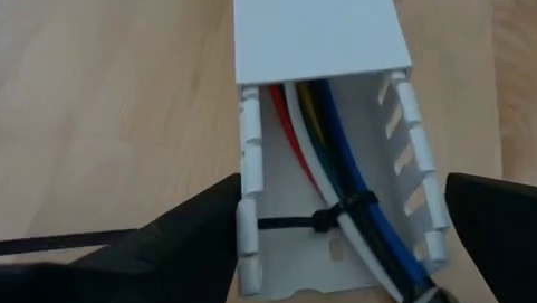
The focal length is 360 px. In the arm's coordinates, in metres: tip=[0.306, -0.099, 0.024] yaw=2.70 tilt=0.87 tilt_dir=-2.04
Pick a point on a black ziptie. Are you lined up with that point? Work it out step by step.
Black ziptie: at (294, 225)
Where the gripper would land if lowered straight down: (349, 202)
Error right in the image ≈ -0.018 m
Error up in the image ≈ -0.004 m
Image right, in the arm's axes = (cos(yaw), sin(yaw)) = (cos(2.70), sin(2.70)) = (-0.904, 0.427)
Image up, in the arm's axes = (-sin(yaw), cos(yaw)) = (-0.427, -0.904)
Move = error right * image right + error up * image up = -0.018 * (-0.904, 0.427) + (-0.004) * (-0.427, -0.904) = (0.018, -0.004) m
Goal = tip + move = (0.306, -0.099) + (0.018, -0.004) = (0.324, -0.103) m
Length of the move = sqrt(0.018^2 + (-0.004)^2) = 0.018 m
Lined up (within 0.02 m)? 0.018 < 0.02, so yes
